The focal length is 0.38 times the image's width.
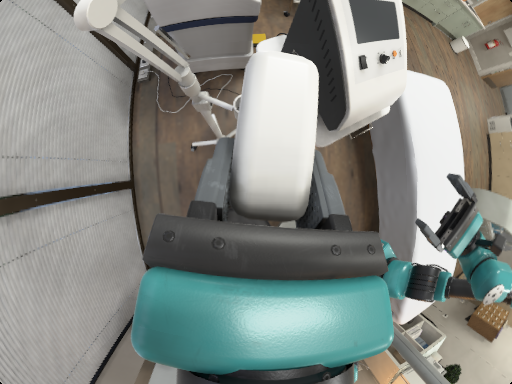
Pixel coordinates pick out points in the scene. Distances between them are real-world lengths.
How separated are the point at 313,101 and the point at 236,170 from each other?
0.180ft

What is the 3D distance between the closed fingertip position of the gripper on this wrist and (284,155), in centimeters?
4.0

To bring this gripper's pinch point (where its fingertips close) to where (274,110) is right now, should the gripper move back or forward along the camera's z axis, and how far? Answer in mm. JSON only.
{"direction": "back", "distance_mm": 42}

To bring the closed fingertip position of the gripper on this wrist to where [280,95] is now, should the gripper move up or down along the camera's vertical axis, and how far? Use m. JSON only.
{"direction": "up", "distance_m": 0.029}

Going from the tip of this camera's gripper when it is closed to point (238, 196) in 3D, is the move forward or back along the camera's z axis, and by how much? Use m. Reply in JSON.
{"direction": "back", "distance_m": 0.037}

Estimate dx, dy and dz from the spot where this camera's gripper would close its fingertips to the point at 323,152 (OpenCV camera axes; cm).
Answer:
(51.3, -28.6, 126.8)

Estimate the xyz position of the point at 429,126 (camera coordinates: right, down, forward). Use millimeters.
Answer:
(1040, -392, 769)

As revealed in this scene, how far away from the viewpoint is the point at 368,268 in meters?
0.062

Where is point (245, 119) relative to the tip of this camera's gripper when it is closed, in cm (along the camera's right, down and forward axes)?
(-1.3, -1.7, -3.9)

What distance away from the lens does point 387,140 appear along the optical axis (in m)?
0.963

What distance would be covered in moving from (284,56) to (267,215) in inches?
3.43

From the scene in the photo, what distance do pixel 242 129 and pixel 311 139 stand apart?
0.116 ft

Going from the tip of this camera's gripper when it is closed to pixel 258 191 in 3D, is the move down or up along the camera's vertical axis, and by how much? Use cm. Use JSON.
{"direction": "down", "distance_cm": 1.9}

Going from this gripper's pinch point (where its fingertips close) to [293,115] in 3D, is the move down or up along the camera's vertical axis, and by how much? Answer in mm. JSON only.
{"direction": "up", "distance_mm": 19}

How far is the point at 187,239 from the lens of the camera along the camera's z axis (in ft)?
0.201

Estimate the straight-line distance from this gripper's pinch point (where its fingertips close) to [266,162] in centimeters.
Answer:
4.0

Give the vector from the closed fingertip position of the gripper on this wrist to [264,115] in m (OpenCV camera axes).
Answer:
(-0.003, -0.018, -0.042)

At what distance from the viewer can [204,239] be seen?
62 mm

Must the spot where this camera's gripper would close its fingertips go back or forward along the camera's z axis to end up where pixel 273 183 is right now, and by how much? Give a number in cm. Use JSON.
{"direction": "back", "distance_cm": 3.9}

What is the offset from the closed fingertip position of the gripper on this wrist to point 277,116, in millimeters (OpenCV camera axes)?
(3, -18, -41)
